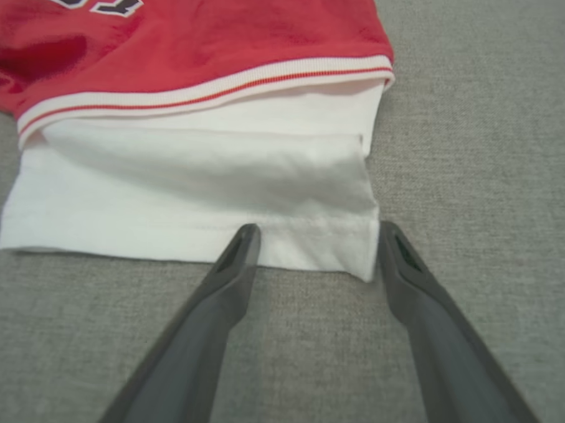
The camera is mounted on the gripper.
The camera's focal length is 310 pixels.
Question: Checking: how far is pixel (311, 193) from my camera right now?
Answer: Roughly 9.7 cm.

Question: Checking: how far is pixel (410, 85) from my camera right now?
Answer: Roughly 14.0 cm.

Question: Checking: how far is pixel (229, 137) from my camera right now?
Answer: Roughly 10.3 cm.

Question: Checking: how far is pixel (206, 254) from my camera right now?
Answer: Roughly 10.9 cm.

